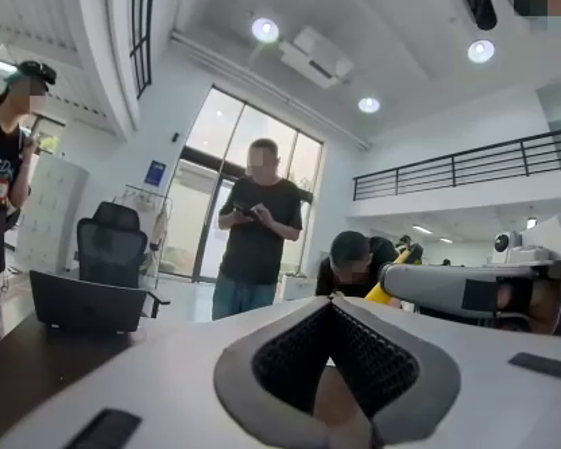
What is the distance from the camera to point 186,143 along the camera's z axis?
3.84m

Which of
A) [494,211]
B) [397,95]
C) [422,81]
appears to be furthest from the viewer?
[397,95]

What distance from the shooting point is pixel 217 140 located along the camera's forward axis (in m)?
4.14

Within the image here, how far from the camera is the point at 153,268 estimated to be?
3.21m

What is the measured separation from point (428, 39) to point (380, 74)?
1.39m

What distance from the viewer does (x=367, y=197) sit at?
509.8 centimetres

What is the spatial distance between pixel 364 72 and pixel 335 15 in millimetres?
1550

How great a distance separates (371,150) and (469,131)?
2.75m

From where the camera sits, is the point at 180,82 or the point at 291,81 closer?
the point at 180,82

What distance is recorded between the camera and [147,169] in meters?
3.32

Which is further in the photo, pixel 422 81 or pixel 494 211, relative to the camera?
pixel 422 81

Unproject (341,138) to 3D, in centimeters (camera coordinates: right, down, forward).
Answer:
(172.2, -251.6, 537.4)

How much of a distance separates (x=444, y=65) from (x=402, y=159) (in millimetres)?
2508

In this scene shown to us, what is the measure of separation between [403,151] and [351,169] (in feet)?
5.37

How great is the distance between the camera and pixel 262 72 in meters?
3.99

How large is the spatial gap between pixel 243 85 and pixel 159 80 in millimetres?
1807

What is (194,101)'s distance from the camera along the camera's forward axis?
3666mm

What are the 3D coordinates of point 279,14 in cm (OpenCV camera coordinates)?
(-26.5, -419.2, 291.9)

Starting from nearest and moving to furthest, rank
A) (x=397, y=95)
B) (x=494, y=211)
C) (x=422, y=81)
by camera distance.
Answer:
(x=494, y=211)
(x=422, y=81)
(x=397, y=95)

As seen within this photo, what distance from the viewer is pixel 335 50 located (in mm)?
3033

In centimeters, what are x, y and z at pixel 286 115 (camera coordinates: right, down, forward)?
(6.8, -272.8, 470.1)

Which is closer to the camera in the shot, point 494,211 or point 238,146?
point 494,211

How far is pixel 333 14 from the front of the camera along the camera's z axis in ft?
8.73
